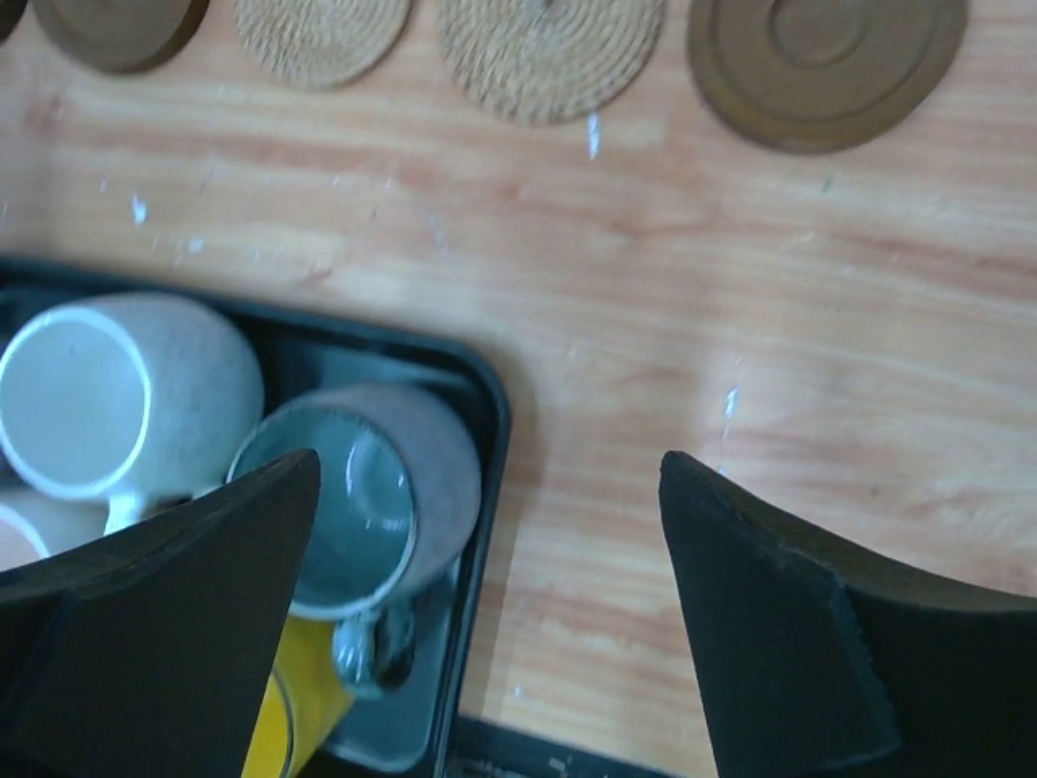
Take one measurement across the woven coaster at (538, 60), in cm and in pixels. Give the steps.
Actual size ≈ 9.4 cm
Edges: (448, 62), (645, 62)
Size in pixels = 645 - 448 = 197 px
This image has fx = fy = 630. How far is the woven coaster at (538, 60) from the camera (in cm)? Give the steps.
Depth = focal length · actual size / size in pixels = 630 · 9.4 / 197 = 30.1 cm
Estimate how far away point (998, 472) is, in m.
0.263
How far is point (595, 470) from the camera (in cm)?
29.8
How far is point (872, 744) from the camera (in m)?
0.066
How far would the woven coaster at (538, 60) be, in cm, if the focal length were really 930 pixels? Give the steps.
Depth = focal length · actual size / size in pixels = 930 · 9.4 / 197 = 44.4 cm
